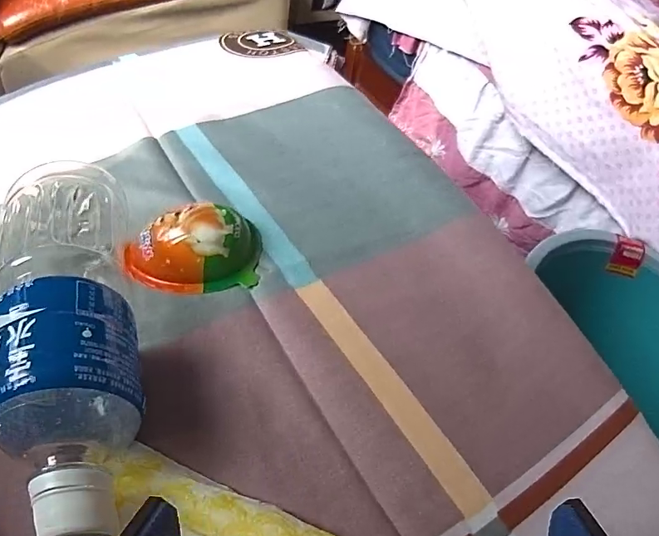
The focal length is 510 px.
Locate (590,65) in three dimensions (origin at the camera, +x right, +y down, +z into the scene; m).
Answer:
(0.267, -0.229, 0.464)

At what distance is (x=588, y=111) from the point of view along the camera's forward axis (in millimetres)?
479

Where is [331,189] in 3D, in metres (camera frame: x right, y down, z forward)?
(0.001, -0.046, 0.298)

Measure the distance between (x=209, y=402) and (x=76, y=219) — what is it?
3.88 inches

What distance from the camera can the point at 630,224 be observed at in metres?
0.469

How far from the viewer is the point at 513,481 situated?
19.1 centimetres

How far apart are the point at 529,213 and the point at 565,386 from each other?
1.458 ft

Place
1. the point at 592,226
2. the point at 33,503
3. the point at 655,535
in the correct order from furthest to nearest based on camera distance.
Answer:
the point at 592,226
the point at 655,535
the point at 33,503

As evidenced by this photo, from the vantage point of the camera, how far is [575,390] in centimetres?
22.4

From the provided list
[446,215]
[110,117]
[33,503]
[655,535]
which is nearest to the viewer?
[33,503]

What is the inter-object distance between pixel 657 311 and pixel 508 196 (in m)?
0.288

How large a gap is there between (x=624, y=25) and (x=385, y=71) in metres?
0.456

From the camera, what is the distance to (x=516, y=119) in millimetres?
546

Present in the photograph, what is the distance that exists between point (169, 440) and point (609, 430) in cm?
20.2

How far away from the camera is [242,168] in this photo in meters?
0.304

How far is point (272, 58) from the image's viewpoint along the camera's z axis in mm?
405

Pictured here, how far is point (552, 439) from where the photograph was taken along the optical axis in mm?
205

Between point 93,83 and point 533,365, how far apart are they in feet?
1.234

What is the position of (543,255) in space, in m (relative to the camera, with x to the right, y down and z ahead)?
(0.158, -0.014, 0.359)

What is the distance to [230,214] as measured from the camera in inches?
9.65

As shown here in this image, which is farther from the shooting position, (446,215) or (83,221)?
(446,215)

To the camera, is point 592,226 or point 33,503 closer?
point 33,503

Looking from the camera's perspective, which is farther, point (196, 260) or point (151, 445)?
point (196, 260)
